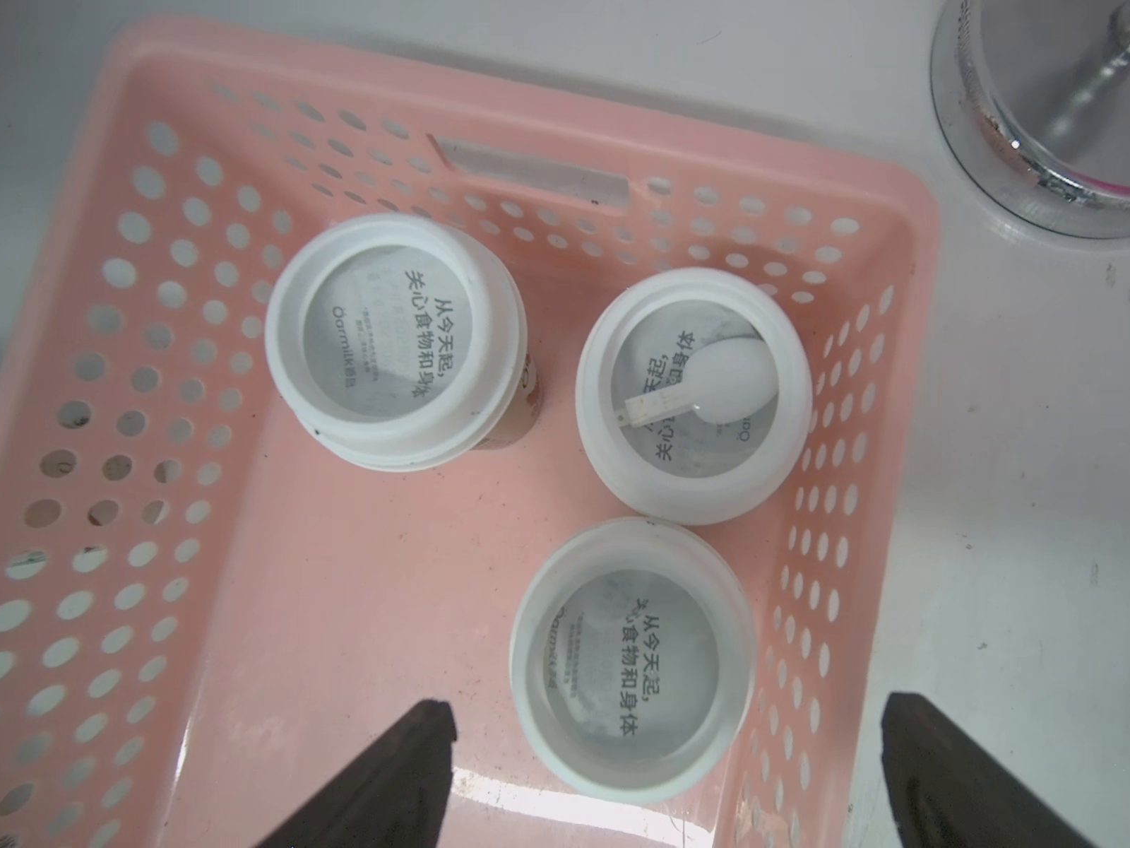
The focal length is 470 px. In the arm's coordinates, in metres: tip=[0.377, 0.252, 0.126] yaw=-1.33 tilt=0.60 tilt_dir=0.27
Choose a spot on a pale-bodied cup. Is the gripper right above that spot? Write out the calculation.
Pale-bodied cup: at (395, 342)
Spot straight below the gripper: (653, 648)
Offset right in the picture: about -0.076 m
Offset up in the picture: about 0.084 m
Picture right, in the arm's axes = (cos(yaw), sin(yaw)) = (cos(-1.33), sin(-1.33)) = (0.238, -0.971)
Picture up, in the arm's axes = (-sin(yaw), cos(yaw)) = (0.971, 0.238)
Move = offset right * picture right + offset up * picture up = -0.076 * (0.238, -0.971) + 0.084 * (0.971, 0.238) = (0.063, 0.094) m
New position = tip + move = (0.377, 0.252) + (0.063, 0.094) = (0.440, 0.346) m
Length of the move = sqrt(0.063^2 + 0.094^2) = 0.113 m
Lined up (within 0.02 m)? 0.113 >= 0.02, so no
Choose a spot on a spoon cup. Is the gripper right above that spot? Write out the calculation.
Spoon cup: at (694, 397)
Spot straight below the gripper: (653, 648)
Offset right in the picture: about 0.013 m
Offset up in the picture: about 0.069 m
Picture right, in the arm's axes = (cos(yaw), sin(yaw)) = (cos(-1.33), sin(-1.33)) = (0.238, -0.971)
Picture up, in the arm's axes = (-sin(yaw), cos(yaw)) = (0.971, 0.238)
Move = offset right * picture right + offset up * picture up = 0.013 * (0.238, -0.971) + 0.069 * (0.971, 0.238) = (0.070, 0.004) m
New position = tip + move = (0.377, 0.252) + (0.070, 0.004) = (0.447, 0.256) m
Length of the move = sqrt(0.070^2 + 0.004^2) = 0.070 m
Lined up (within 0.02 m)? 0.070 >= 0.02, so no
